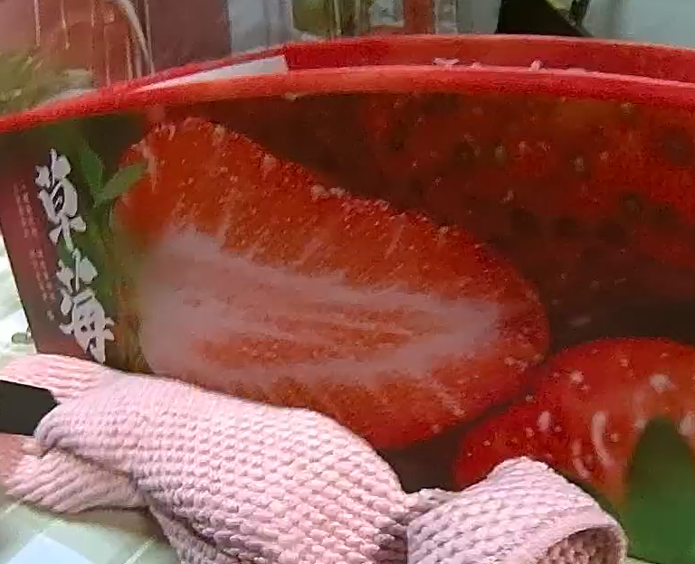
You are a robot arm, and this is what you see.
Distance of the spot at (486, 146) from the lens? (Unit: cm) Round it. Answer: Its depth is about 15 centimeters.
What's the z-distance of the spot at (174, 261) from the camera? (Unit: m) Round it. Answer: That's 0.22 meters.
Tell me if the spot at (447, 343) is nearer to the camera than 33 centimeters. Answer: yes
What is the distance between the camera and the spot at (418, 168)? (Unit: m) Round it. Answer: Close to 0.16 meters.
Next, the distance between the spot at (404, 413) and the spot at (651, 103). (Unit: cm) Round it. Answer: 11 centimeters
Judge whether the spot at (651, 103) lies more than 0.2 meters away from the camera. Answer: no
